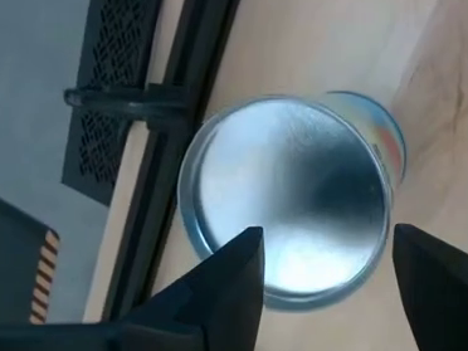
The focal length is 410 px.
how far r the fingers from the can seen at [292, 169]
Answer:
27 mm
